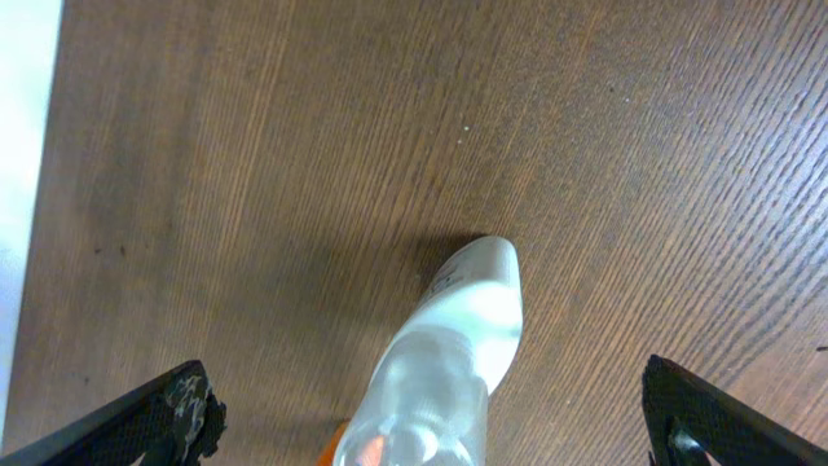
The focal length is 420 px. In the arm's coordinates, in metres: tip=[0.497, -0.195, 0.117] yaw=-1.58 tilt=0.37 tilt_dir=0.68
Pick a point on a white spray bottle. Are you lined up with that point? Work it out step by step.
White spray bottle: pixel (418, 422)
Where the gripper would land: (409, 385)
Gap right in the image: about 0.004 m
Gap up in the image: about -0.003 m
Image right, in the arm's axes = (cos(yaw), sin(yaw)) = (cos(-1.58), sin(-1.58)) = (-0.009, -1.000)
Image up, in the arm's axes = (-sin(yaw), cos(yaw)) = (1.000, -0.009)
Move = gap right * image right + gap up * image up = 0.004 * (-0.009, -1.000) + (-0.003) * (1.000, -0.009) = (-0.003, -0.004) m
Target = tip + move = (0.497, -0.195) + (-0.003, -0.004) = (0.494, -0.199) m
Distance to move = sqrt((-0.003)^2 + (-0.004)^2) = 0.005 m
Lined up (within 0.02 m)? 0.005 < 0.02, so yes
